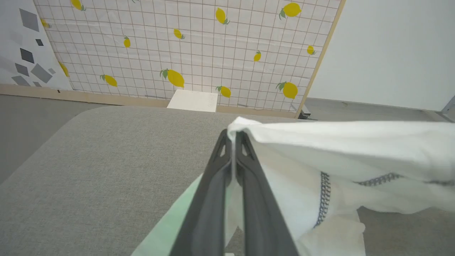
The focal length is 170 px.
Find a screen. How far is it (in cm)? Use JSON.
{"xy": [178, 46], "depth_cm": 77.9}
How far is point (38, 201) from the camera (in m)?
0.230
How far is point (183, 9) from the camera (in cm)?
69.1
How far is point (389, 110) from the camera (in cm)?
123.2
